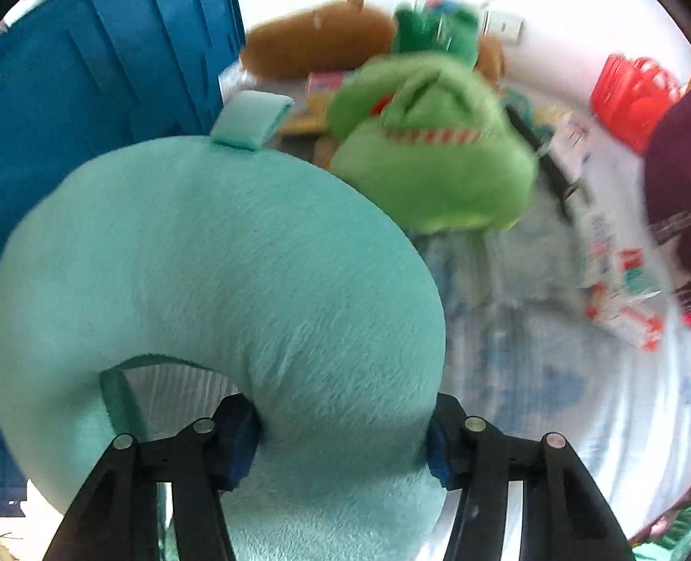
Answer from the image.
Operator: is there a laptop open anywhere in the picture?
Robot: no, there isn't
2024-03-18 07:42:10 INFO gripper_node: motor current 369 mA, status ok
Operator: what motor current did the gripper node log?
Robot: the gripper node logged a motor current of 369 mA.
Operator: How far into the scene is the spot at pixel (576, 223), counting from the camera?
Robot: Around 12.3 in.
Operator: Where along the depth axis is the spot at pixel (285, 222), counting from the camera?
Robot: Around 3.4 in.
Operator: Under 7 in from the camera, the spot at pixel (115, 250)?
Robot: Yes.
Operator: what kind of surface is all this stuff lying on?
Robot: a pale sheet with bluish patches
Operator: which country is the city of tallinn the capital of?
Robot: estonia
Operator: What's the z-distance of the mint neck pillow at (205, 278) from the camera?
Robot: Around 3.2 in.
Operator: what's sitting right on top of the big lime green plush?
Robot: a smaller, darker green plush
